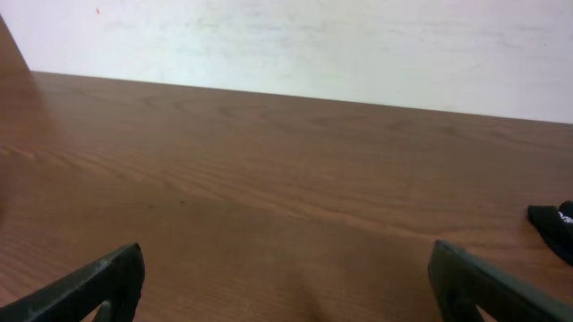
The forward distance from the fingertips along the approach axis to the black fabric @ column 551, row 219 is 19.1 centimetres.
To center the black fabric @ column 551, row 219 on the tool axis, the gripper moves 29.4 centimetres to the right and 12.1 centimetres down.
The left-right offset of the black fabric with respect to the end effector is 29.4 centimetres to the right.
